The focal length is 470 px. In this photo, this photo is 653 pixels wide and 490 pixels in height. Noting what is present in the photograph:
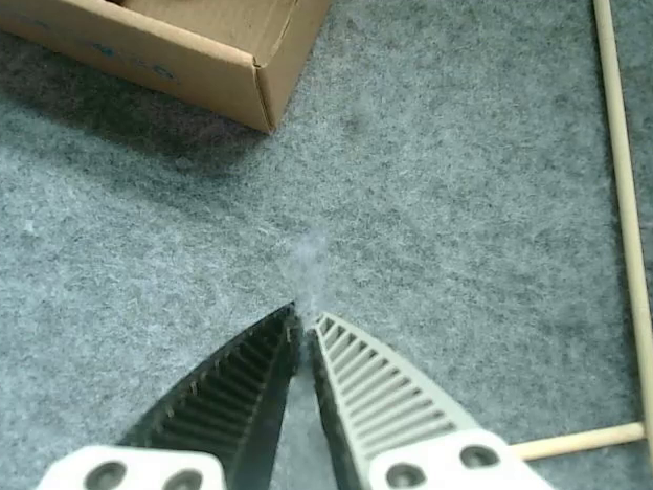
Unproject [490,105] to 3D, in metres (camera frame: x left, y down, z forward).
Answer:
(-0.066, -0.056, 0.191)

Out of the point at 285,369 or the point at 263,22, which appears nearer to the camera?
the point at 285,369

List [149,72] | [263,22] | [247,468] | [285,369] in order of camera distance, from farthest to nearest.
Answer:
[263,22]
[149,72]
[285,369]
[247,468]

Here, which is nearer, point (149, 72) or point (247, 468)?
point (247, 468)

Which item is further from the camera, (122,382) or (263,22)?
(263,22)

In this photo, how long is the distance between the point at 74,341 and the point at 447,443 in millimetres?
149

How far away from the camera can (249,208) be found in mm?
184

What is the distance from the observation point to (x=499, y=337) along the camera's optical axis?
0.581ft

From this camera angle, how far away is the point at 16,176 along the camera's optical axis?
185 mm

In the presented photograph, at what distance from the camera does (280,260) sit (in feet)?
0.593

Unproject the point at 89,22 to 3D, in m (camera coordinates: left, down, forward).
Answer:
(0.074, -0.070, 0.149)

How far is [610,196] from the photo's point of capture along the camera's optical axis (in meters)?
0.186

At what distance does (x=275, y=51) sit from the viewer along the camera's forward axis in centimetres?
14.1

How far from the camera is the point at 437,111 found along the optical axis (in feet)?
0.624

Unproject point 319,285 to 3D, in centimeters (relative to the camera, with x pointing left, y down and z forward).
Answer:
(0.3, 1.5, 17.9)

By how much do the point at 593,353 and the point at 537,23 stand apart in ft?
0.441

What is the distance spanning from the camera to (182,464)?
73 millimetres

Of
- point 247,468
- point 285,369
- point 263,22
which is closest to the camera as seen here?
point 247,468

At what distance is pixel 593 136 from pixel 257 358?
0.161 metres

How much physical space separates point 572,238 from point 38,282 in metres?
0.204

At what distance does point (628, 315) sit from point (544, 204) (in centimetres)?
5.2

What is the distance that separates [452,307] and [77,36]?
0.540 feet

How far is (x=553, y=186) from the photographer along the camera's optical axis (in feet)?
0.610
